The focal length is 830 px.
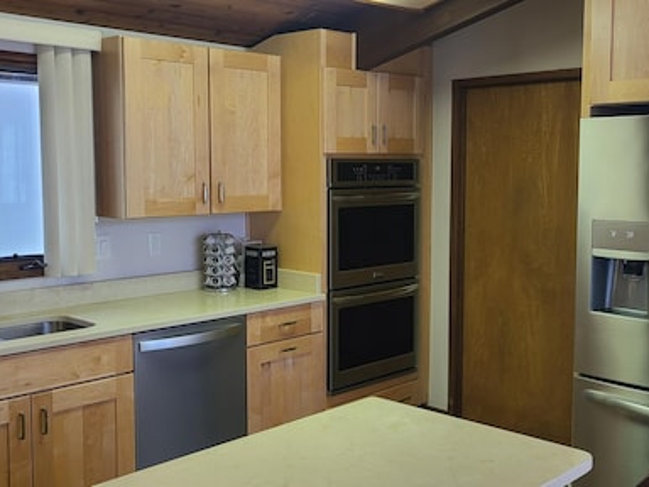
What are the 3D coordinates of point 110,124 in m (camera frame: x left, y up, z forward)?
(0.89, 0.50, 3.54)

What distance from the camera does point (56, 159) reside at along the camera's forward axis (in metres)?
3.46

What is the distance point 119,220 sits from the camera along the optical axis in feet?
12.4

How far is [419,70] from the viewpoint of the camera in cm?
447

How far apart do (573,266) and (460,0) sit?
1371 mm

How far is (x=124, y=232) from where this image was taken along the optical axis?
12.6ft

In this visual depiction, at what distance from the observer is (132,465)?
3.26m

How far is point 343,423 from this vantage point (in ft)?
6.44

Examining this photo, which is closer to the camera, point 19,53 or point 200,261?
point 19,53

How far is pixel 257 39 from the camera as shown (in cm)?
416

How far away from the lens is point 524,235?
13.8 ft

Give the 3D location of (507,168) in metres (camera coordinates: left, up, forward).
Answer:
(-0.95, 0.39, 4.26)

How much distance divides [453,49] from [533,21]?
1.69ft

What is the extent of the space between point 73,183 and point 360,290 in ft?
4.83

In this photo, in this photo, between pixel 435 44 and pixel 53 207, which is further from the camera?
pixel 435 44

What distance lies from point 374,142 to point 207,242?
0.97 metres

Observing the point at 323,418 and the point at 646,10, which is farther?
the point at 646,10

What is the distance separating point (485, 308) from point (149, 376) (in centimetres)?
196

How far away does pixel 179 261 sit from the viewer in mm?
4076

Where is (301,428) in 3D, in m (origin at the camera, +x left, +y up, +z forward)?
(0.05, -0.43, 1.93)

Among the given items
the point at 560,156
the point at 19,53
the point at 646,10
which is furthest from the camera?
the point at 560,156

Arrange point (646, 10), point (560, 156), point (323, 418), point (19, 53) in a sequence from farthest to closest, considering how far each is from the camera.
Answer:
1. point (560, 156)
2. point (19, 53)
3. point (646, 10)
4. point (323, 418)

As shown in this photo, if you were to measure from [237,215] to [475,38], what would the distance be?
155cm
